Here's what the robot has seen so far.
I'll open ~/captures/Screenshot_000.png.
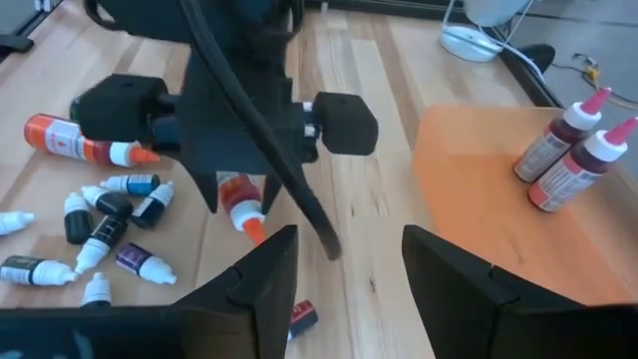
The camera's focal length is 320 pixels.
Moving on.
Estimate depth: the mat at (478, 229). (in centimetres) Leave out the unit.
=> 32.8
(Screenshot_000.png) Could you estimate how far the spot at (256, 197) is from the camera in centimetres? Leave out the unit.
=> 28.4
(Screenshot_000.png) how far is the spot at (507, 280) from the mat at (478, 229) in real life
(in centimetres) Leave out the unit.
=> 29.0
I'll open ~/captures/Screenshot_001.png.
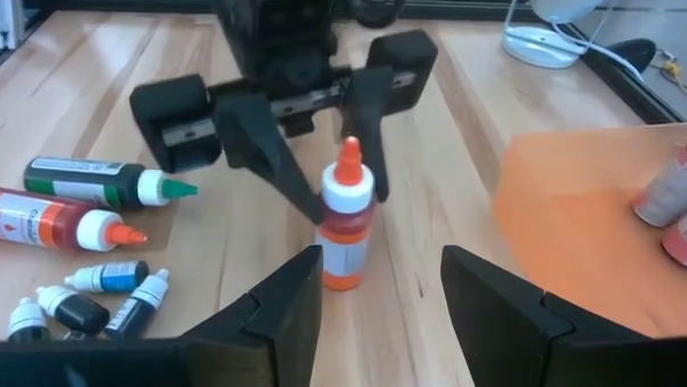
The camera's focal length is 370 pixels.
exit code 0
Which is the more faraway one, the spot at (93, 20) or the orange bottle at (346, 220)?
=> spot at (93, 20)
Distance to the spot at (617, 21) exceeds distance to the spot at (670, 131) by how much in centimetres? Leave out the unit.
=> 247.4
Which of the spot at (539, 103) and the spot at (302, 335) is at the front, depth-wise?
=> spot at (302, 335)
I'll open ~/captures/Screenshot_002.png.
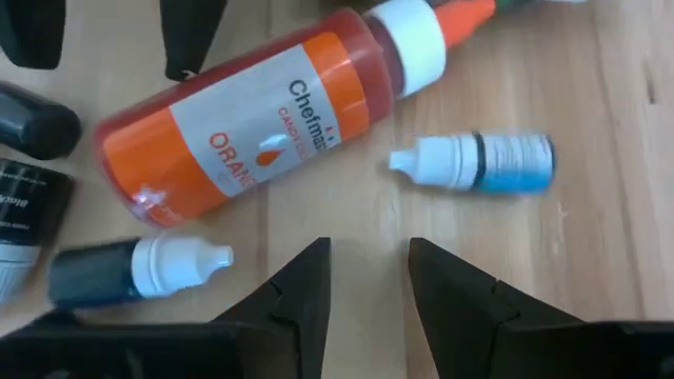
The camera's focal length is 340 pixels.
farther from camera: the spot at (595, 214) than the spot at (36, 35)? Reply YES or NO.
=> YES
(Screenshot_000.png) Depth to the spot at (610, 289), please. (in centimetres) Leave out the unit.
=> 30.4
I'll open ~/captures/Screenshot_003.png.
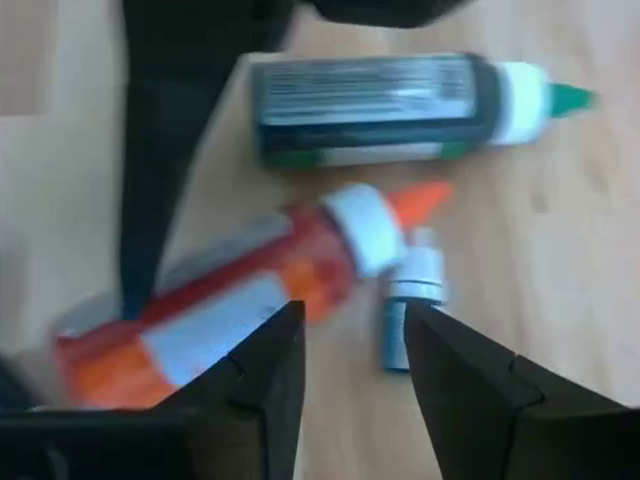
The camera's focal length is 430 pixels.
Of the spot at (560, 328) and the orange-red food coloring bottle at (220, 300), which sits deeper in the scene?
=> spot at (560, 328)
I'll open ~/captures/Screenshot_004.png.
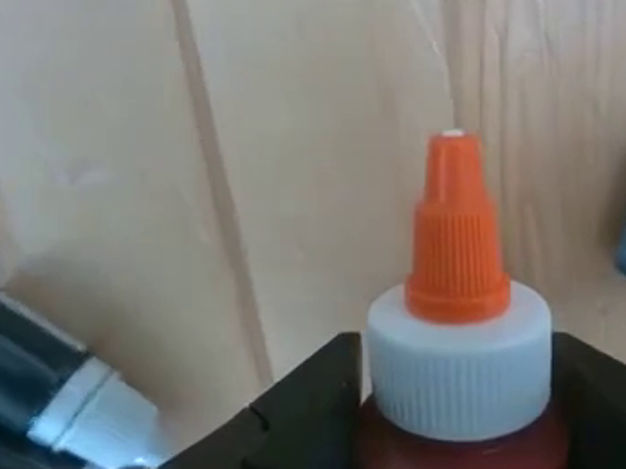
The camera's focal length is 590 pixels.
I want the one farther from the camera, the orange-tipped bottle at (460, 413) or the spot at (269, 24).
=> spot at (269, 24)
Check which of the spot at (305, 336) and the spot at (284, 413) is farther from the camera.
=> spot at (305, 336)
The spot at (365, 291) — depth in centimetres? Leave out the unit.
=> 11.8
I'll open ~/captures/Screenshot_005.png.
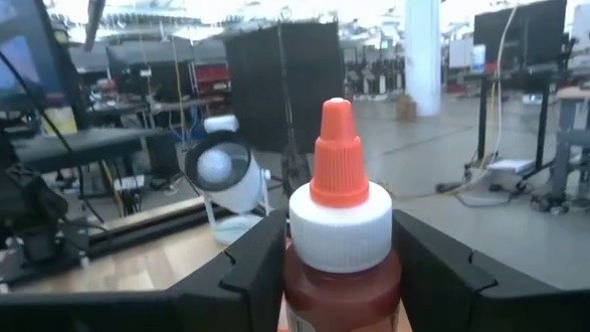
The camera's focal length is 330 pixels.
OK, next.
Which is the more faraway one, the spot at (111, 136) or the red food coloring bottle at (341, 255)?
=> spot at (111, 136)
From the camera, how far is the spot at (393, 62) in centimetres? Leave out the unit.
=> 543.2
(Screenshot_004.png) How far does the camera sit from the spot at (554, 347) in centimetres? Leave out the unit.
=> 9.3
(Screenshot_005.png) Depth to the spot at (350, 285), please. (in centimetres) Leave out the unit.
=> 8.3
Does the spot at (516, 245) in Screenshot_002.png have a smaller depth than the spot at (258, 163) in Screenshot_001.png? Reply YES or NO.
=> YES
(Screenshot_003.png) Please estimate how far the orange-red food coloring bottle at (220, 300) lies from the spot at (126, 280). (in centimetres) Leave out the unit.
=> 2.5
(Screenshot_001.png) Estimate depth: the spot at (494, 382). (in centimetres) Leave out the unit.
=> 7.6
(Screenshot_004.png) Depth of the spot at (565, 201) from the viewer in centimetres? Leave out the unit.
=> 10.8
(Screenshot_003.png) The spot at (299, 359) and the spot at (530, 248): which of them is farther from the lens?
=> spot at (530, 248)
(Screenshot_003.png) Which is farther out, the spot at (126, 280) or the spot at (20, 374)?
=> spot at (20, 374)
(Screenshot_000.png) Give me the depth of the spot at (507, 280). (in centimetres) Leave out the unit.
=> 6.7
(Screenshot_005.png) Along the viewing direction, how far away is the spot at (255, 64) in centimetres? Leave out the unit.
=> 423.6
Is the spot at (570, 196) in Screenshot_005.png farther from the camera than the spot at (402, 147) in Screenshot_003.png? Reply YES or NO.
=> YES
